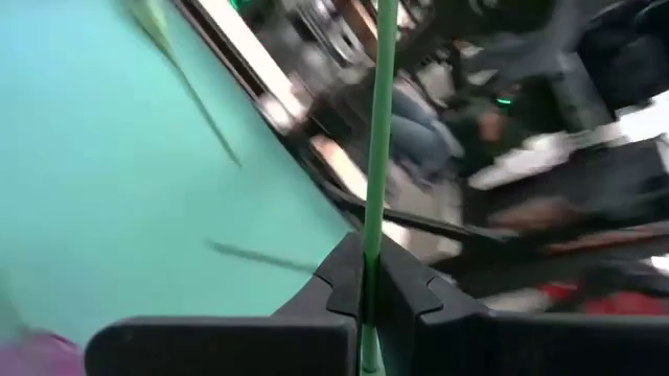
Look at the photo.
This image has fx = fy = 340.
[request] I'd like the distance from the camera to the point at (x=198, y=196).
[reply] Depth: 435 mm.
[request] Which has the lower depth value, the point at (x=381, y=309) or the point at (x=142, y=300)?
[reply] The point at (x=381, y=309), I think.
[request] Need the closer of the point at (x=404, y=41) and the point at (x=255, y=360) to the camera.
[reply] It's the point at (x=255, y=360).
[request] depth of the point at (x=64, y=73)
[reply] Somewhere near 374 mm.
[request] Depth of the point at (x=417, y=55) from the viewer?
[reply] About 485 mm from the camera.
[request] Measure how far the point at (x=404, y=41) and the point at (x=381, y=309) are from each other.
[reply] The distance is about 475 mm.
